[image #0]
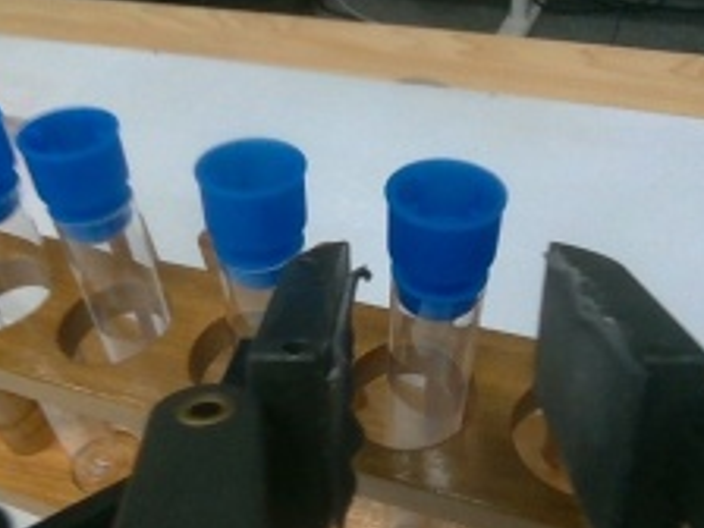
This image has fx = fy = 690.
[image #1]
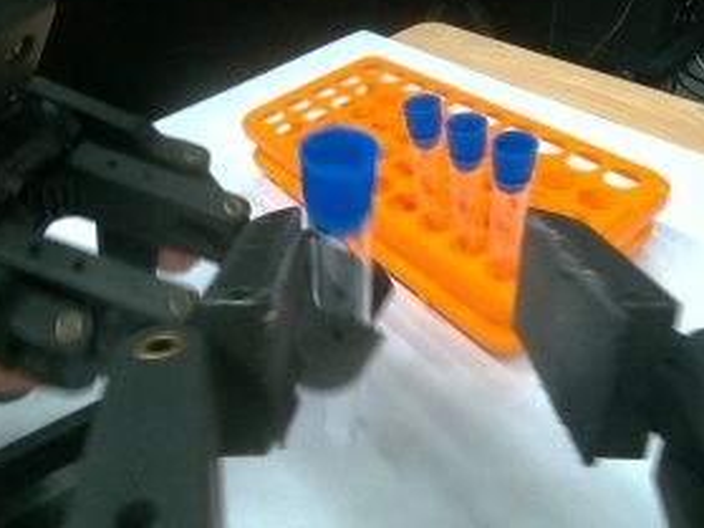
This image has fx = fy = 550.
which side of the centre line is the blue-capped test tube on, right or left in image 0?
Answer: left
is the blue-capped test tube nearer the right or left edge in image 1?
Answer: right
